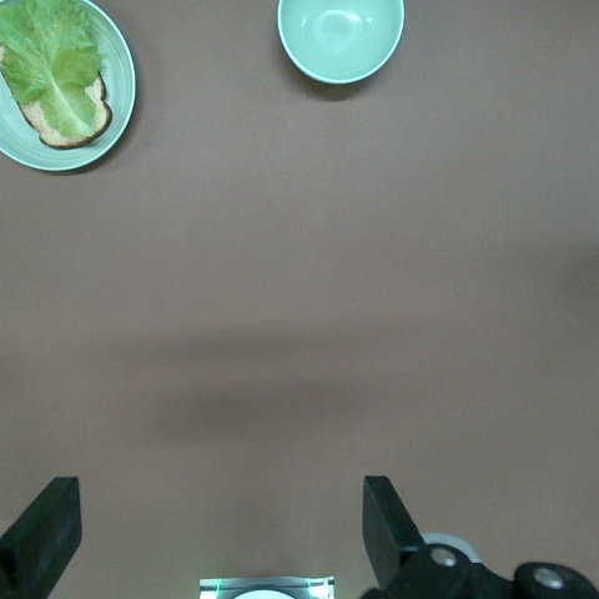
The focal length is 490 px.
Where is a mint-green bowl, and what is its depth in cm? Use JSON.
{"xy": [337, 40], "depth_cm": 55.3}
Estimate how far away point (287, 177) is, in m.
0.59
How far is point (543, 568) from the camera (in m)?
0.10
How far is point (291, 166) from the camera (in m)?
0.59
